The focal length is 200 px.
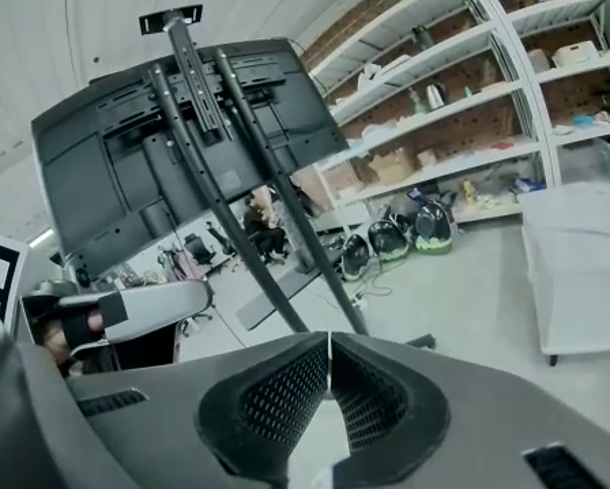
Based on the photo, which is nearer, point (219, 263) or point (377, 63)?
point (377, 63)

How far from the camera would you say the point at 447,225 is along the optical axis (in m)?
1.359

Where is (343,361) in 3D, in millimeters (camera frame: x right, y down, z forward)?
(19, 62, 101)

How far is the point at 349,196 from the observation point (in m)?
2.214

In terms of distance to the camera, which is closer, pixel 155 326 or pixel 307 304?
pixel 155 326

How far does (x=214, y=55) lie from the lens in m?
0.547

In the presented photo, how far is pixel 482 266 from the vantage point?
109.0 centimetres

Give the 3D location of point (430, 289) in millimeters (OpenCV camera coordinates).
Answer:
(818, 310, 1207)

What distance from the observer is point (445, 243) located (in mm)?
1372

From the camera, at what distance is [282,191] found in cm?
68.5

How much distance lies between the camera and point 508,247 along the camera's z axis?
3.474 feet

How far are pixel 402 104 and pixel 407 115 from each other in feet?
0.452

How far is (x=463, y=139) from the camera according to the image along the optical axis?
1618 mm

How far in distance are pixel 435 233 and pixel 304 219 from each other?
120.8 centimetres

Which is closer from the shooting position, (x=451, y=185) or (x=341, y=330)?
(x=341, y=330)

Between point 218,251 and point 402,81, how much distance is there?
220.50 inches

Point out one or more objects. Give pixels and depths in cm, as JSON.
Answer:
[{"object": "screen", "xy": [170, 147], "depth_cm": 59.6}]

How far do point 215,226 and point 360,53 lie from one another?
4117mm
